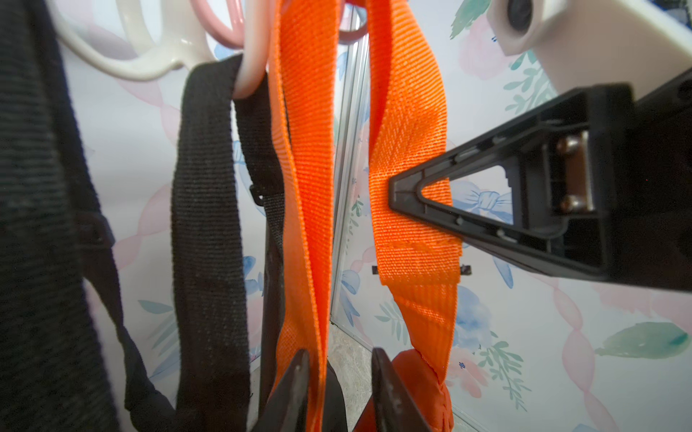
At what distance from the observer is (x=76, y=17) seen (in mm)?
207

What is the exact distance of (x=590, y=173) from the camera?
0.277 ft

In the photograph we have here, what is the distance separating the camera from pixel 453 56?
1.262ft

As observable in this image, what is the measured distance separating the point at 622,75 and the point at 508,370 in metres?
0.495

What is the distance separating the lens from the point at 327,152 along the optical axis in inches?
3.15

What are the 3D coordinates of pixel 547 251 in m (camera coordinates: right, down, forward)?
(0.076, 0.011, 0.089)

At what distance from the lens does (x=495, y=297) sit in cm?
42.3

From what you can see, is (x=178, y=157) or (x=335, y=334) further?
(x=335, y=334)

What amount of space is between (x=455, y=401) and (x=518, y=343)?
0.202 meters

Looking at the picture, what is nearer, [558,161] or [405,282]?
[558,161]

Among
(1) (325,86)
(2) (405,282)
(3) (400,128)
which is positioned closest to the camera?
(1) (325,86)

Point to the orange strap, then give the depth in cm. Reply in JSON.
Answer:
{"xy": [409, 149], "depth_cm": 11.1}

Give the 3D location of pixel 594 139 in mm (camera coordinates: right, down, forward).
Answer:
(88, -26, 84)

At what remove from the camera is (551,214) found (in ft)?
0.307

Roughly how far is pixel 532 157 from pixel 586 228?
3.3cm

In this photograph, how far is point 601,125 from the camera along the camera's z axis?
83 mm

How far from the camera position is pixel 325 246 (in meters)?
0.085

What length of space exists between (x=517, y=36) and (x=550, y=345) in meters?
0.453
